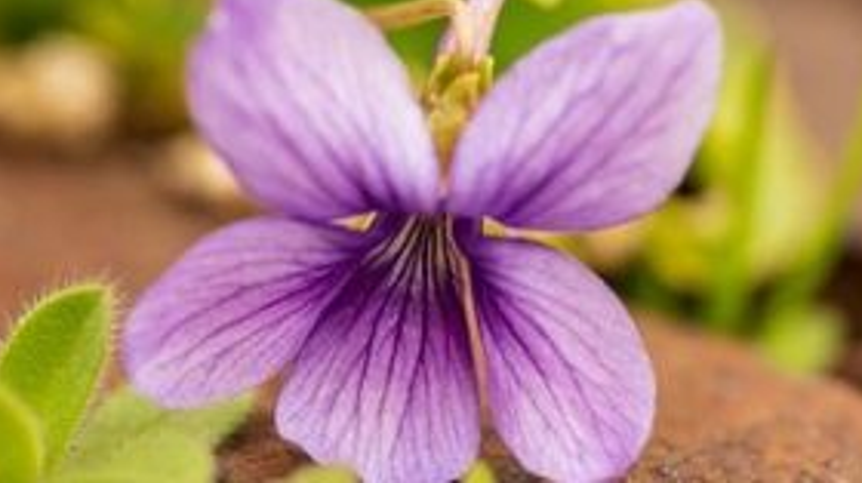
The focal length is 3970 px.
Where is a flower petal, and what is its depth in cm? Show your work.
Position in the image: (592, 121)
Endpoints: (460, 213), (718, 35)
Apparent size = sqrt((718 - 460)^2 + (213 - 35)^2) = 313 px
True size ≈ 1.2 cm
Depth = focal length * true size / apparent size = 3970 * 1.2 / 313 = 15.2 cm
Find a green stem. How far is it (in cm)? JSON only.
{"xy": [845, 176], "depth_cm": 19.7}
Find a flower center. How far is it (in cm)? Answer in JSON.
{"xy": [417, 253], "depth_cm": 16.0}
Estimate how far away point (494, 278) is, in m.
0.16
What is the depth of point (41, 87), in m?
0.22
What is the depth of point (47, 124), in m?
0.21
